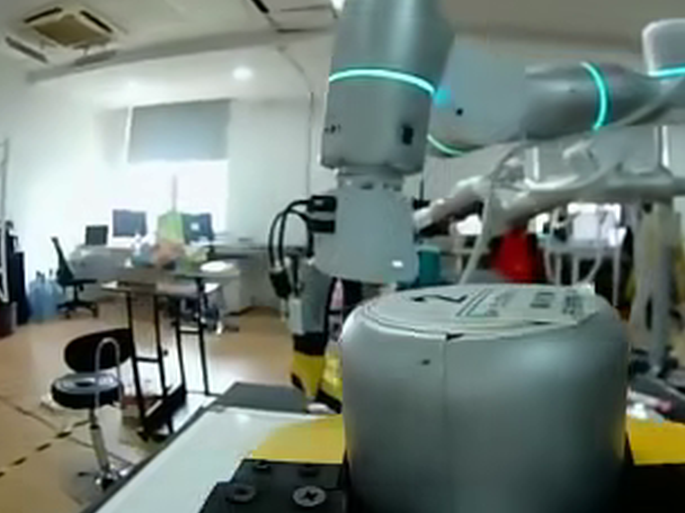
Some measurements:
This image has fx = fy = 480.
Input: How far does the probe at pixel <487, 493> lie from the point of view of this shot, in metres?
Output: Approx. 0.07 m.
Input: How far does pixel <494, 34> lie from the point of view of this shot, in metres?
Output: Approx. 3.55 m.
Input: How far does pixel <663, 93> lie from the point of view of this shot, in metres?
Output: Approx. 0.48 m.
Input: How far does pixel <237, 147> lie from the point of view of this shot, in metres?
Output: Approx. 5.06 m.
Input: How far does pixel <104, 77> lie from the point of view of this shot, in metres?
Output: Approx. 4.43 m.
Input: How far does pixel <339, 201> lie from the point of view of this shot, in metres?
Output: Approx. 0.39 m.
